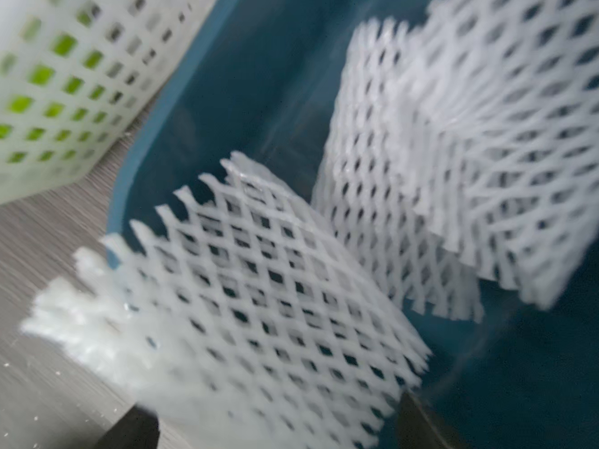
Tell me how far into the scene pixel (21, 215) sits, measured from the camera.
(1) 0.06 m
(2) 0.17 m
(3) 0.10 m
2
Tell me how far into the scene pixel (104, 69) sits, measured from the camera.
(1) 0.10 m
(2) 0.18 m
1
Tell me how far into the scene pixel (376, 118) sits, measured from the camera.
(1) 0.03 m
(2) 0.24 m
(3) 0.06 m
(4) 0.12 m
4
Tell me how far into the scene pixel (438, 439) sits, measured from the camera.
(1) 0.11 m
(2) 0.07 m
2
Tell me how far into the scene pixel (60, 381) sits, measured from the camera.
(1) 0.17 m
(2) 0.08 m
1
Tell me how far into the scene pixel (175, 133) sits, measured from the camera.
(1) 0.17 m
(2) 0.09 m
2
